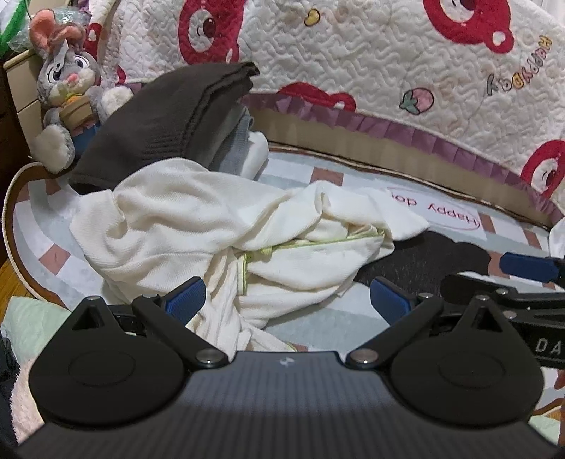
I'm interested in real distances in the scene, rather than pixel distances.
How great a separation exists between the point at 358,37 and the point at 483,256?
53.7 cm

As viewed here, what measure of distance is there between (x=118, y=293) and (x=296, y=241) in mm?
277

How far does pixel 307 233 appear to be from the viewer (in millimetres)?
387

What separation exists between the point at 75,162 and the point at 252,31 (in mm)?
577

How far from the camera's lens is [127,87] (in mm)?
566

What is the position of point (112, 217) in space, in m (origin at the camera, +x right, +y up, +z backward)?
(-0.202, 0.002, -0.259)

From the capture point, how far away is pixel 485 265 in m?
0.430

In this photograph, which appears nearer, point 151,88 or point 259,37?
point 151,88

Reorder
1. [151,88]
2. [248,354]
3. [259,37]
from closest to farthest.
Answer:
[248,354] → [151,88] → [259,37]

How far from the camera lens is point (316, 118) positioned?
22.79 inches

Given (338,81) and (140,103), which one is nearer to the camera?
(140,103)

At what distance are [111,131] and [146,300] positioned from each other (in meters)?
0.359

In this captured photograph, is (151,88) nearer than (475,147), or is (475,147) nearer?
(151,88)

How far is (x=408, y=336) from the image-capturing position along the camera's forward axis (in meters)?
0.068

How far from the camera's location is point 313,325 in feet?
1.121

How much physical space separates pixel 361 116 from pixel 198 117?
383 millimetres

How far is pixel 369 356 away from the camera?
0.196 feet

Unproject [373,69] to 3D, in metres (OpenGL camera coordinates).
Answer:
(0.189, 0.320, -0.475)

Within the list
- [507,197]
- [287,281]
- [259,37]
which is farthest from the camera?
[507,197]

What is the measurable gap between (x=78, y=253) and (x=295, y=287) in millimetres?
399

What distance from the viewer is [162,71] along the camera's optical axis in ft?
1.958

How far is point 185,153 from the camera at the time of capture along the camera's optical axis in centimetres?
31.0

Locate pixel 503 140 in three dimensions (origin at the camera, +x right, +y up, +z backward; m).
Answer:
(0.532, 0.192, -0.454)
